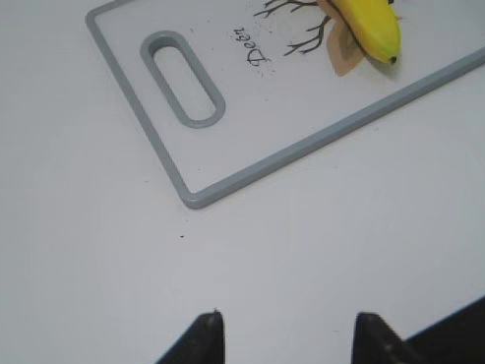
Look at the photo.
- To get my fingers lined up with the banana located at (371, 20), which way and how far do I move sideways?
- My estimate is 6.9 centimeters to the right.
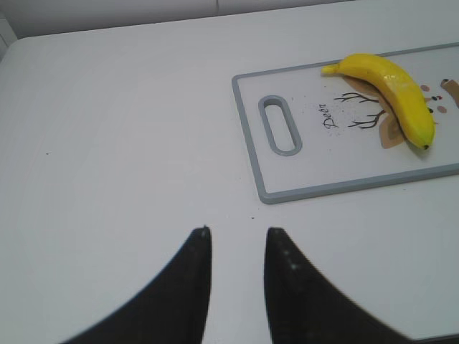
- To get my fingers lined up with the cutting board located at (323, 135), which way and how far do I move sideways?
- My estimate is 11.2 centimeters to the right.
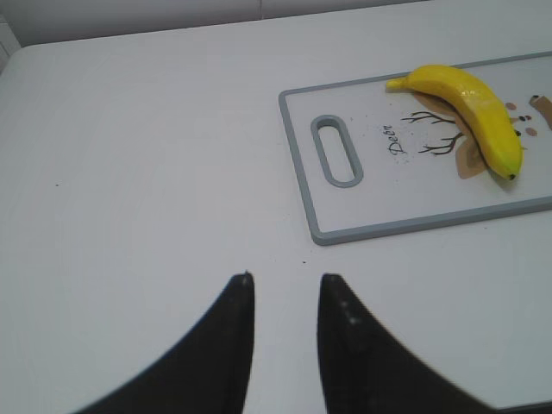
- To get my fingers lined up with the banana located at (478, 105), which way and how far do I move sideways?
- My estimate is 20.5 centimeters to the right.
